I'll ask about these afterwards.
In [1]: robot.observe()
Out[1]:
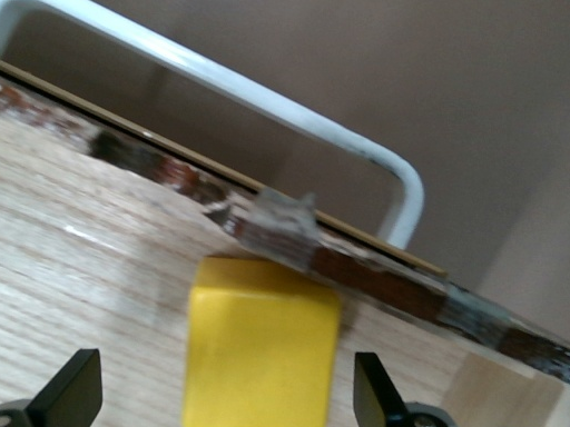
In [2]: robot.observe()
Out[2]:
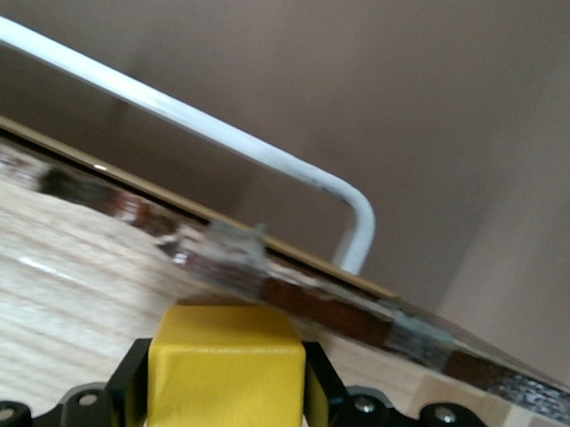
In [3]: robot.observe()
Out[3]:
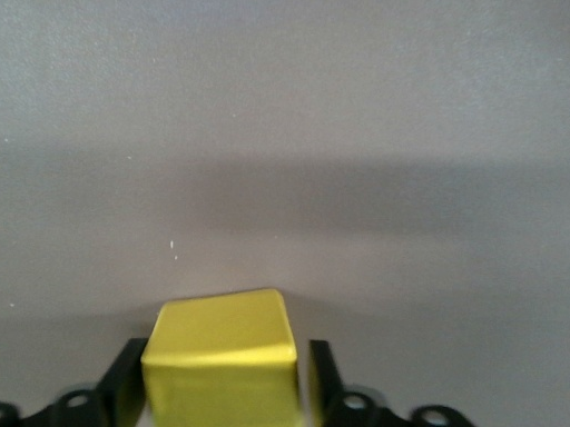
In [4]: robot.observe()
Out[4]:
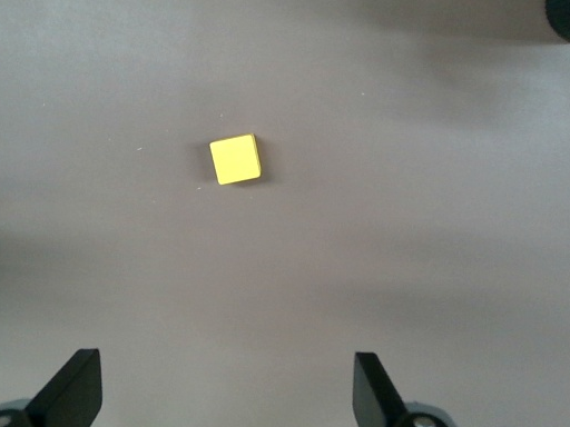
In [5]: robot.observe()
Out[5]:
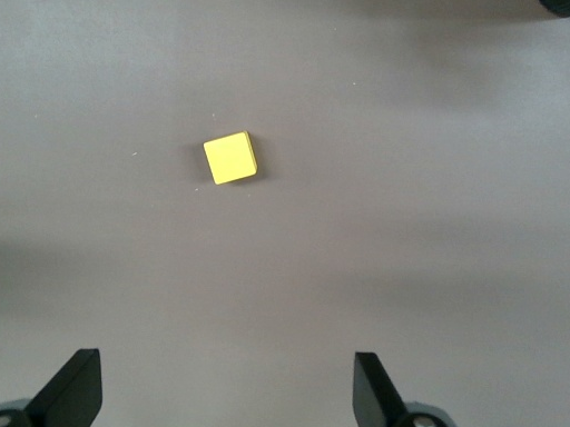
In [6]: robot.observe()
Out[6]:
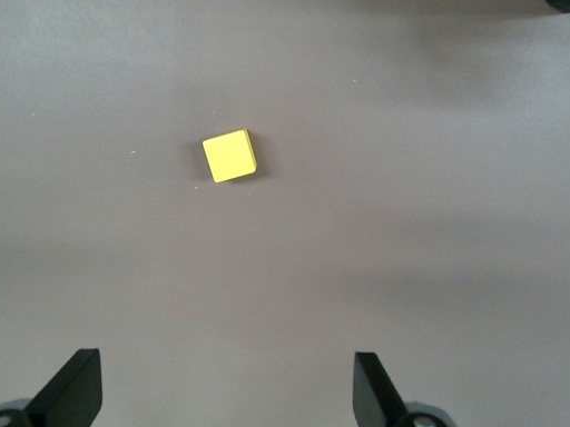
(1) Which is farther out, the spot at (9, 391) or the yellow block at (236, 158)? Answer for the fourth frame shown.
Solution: The spot at (9, 391)
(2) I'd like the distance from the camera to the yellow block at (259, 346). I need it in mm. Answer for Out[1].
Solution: 155 mm
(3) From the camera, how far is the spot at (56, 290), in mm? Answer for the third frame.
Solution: 171 mm
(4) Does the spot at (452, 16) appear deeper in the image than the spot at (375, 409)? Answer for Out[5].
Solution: Yes
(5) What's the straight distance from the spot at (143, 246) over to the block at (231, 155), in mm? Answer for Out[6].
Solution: 184 mm
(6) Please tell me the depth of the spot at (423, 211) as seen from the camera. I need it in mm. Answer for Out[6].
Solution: 557 mm
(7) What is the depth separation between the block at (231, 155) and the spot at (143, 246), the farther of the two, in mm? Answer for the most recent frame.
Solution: 76 mm
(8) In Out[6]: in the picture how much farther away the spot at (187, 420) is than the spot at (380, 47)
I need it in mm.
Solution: 123 mm
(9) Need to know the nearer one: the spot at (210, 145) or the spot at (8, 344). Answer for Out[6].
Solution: The spot at (210, 145)
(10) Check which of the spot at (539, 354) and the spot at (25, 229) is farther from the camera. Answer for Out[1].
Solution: The spot at (25, 229)
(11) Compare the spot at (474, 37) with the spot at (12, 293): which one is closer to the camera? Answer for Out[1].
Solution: The spot at (12, 293)
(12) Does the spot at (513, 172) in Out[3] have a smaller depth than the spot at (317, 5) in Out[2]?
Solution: Yes
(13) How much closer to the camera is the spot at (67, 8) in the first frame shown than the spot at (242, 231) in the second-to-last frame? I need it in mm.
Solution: 413 mm
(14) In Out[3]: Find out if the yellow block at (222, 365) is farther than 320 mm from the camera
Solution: No
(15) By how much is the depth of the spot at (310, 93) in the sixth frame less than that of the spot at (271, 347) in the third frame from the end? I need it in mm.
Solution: 87 mm
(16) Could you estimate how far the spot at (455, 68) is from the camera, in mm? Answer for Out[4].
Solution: 520 mm
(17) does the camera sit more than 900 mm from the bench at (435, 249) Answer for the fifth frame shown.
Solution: No
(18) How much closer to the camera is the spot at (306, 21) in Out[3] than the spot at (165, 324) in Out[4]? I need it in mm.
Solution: 432 mm
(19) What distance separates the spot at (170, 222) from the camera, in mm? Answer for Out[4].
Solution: 558 mm
